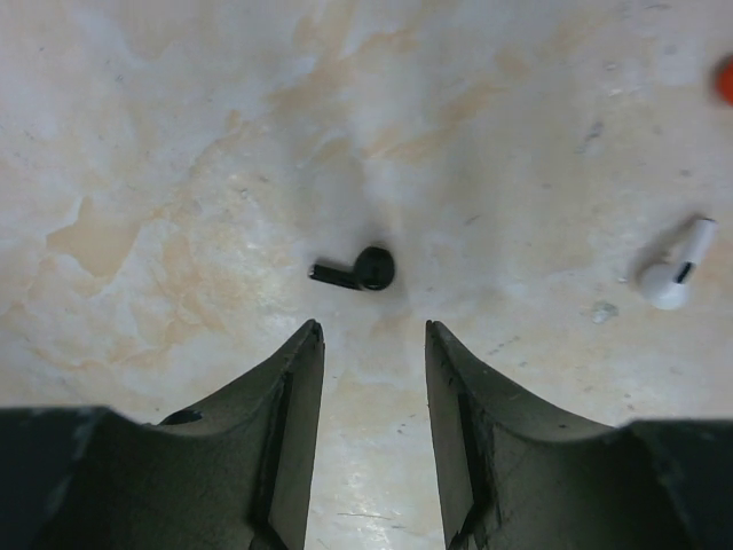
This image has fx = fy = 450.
the tiny black stemmed plastic earbud seen at (357, 272) forward offset from the fingertips along the approach axis: 1 inch.
gripper tip distance to the white stemmed earbud seen at (674, 273): 4 inches.
